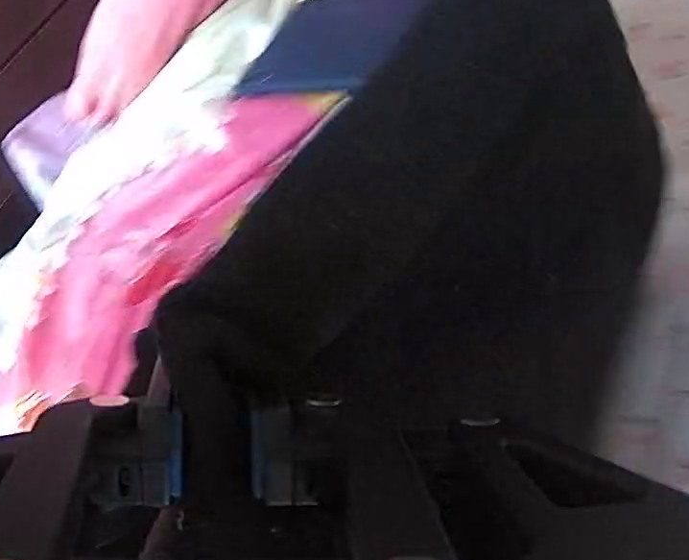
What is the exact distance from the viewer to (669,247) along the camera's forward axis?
0.964ft

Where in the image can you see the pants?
(485,206)

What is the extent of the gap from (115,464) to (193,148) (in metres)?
0.492

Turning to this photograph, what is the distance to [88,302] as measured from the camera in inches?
20.07

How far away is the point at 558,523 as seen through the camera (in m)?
0.068

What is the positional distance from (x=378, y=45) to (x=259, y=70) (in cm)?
11.3

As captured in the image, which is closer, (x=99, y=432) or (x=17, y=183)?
(x=99, y=432)

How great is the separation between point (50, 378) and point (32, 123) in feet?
1.229

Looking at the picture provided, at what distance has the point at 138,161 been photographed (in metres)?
0.568

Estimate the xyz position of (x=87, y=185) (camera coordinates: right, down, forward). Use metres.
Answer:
(-0.215, -0.078, 0.572)

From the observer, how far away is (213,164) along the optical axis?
54.9 cm

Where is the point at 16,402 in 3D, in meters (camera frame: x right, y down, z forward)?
(-0.232, 0.094, 0.475)

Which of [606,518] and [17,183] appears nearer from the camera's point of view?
[606,518]

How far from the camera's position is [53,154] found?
2.393 feet

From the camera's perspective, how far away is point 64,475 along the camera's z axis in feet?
0.239

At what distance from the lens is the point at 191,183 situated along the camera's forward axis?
1.788ft

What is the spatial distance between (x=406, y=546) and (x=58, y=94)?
81.2 cm
